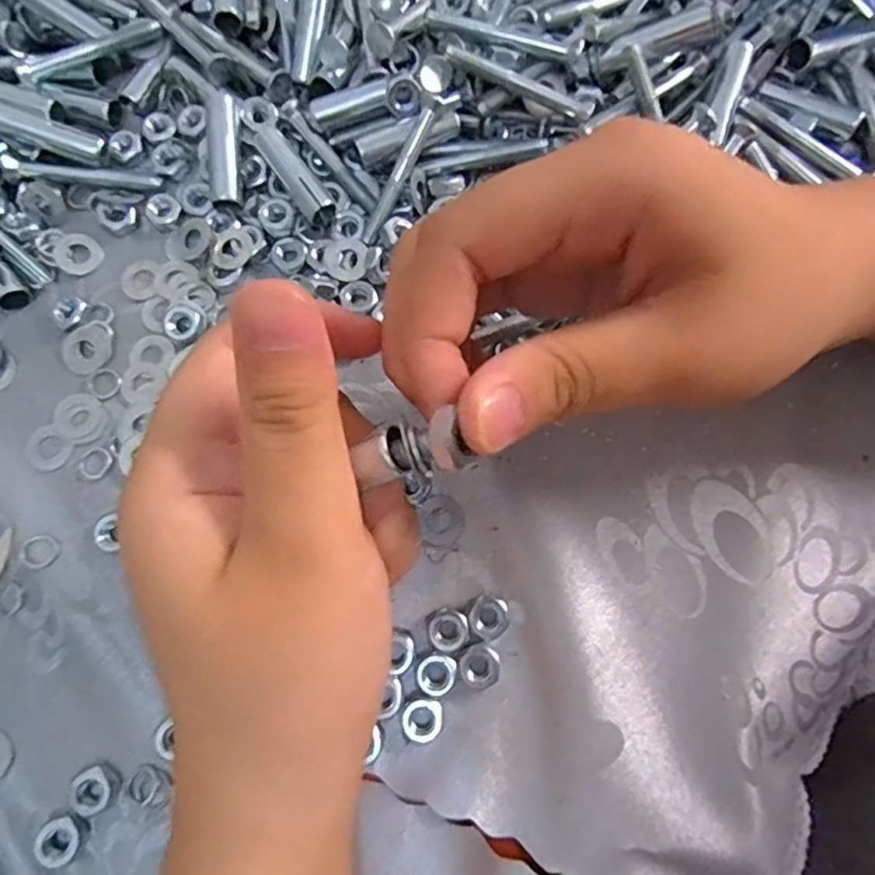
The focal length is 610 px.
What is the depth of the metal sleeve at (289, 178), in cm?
22.4
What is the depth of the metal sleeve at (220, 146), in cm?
22.7
